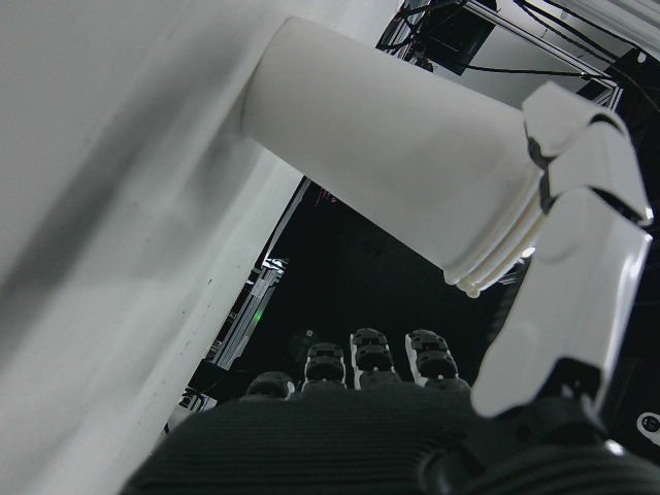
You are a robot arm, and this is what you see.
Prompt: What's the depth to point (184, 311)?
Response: 10.5 inches

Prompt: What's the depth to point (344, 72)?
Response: 6.8 inches

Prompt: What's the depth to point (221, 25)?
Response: 5.1 inches

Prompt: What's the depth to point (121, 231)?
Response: 5.3 inches

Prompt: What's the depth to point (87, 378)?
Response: 6.7 inches

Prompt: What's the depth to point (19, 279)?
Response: 3.9 inches

